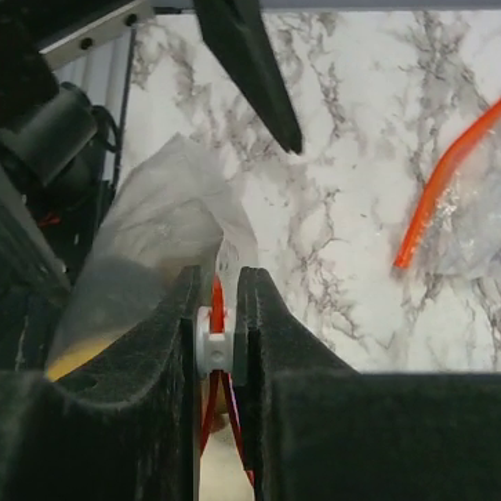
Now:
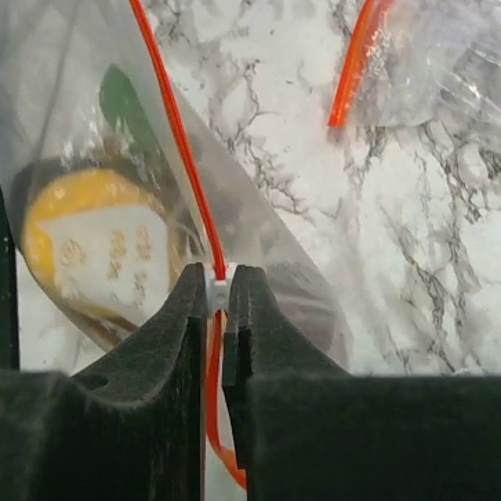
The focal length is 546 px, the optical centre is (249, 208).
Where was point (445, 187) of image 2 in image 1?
[489, 339]
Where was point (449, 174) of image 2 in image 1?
[494, 328]
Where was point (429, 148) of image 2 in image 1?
[480, 300]
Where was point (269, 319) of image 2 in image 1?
on the gripper
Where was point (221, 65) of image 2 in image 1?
[305, 188]
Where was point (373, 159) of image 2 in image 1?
[428, 301]
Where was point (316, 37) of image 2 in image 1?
[392, 179]
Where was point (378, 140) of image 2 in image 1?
[435, 283]
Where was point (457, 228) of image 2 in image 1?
hidden
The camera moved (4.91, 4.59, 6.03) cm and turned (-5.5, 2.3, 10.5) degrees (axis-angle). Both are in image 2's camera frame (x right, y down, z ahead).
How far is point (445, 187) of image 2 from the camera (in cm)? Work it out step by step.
In image 1: (489, 339)
Lens distortion: small
Corrected for the turn = (489, 339) rotated by (5.5, -2.3, -10.5) degrees = (475, 241)
Disparity in y = 241 - 187 = 54 px
Pixels from centre = 241 - 208 = 33 px
Depth = (focal length * move down - pixels from centre * move ahead) / disparity = (546 * 4.59 - 33 * 6.03) / 54 = (2506.14 - 198.99) / 54 = 2307.15 / 54 = 42.7 cm
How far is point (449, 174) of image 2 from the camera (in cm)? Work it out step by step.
In image 1: (494, 328)
Lens distortion: small
Corrected for the turn = (494, 328) rotated by (5.5, -2.3, -10.5) degrees = (478, 230)
Disparity in y = 230 - 174 = 56 px
Pixels from centre = 230 - 208 = 22 px
Depth = (focal length * move down - pixels from centre * move ahead) / disparity = (546 * 4.59 - 22 * 6.03) / 56 = (2506.14 - 132.66) / 56 = 2373.48 / 56 = 42.4 cm
